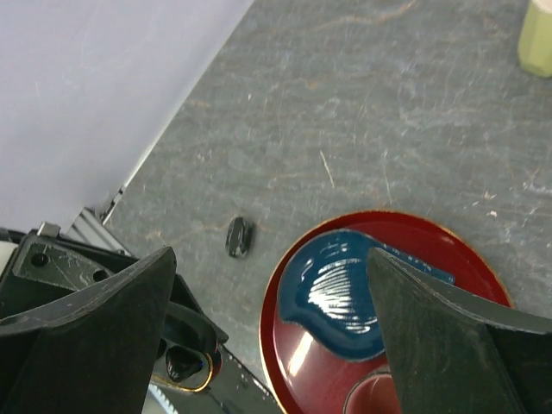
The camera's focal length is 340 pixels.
The remaining forward travel before the fingers are even with the red plate at x=311, y=381 is 2.8 cm.
The off-center distance of the red plate at x=311, y=381 from the gripper centerline is 5.0 cm right.
In the left-right direction, the blue shell dish at x=324, y=297 is displaced from the claw by 6.8 cm right.
Looking down the gripper's axis, the fingertips are behind the blue shell dish at x=324, y=297 by 11.3 cm.
